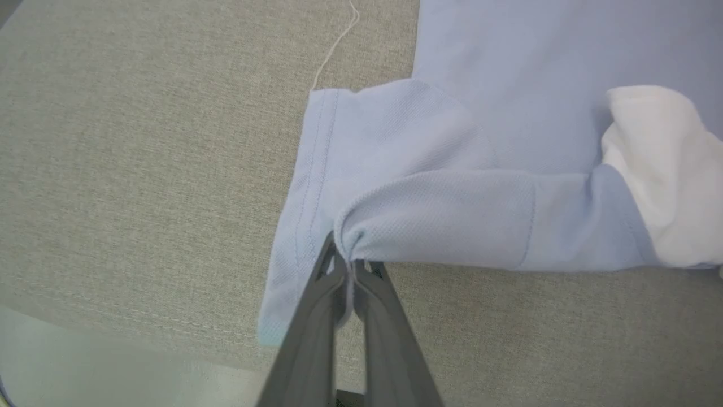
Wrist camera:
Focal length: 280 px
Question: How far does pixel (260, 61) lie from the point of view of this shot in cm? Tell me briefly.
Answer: The camera sees pixel (260, 61) at a depth of 17.8 centimetres.

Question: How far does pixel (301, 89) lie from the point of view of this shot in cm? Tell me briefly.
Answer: The camera sees pixel (301, 89) at a depth of 17.4 centimetres.

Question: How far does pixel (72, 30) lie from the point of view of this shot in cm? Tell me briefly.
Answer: The camera sees pixel (72, 30) at a depth of 18.9 centimetres.

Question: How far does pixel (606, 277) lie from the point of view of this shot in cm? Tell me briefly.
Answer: The camera sees pixel (606, 277) at a depth of 16.7 centimetres.

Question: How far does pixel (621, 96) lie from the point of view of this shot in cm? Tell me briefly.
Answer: The camera sees pixel (621, 96) at a depth of 15.0 centimetres.

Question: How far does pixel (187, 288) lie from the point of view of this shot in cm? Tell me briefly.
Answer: The camera sees pixel (187, 288) at a depth of 15.6 centimetres.

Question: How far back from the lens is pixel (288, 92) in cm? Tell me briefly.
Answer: The photo places pixel (288, 92) at a depth of 17.3 centimetres.

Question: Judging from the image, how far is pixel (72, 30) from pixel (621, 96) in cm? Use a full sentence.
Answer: The segment joining pixel (72, 30) and pixel (621, 96) has a length of 36.2 centimetres.

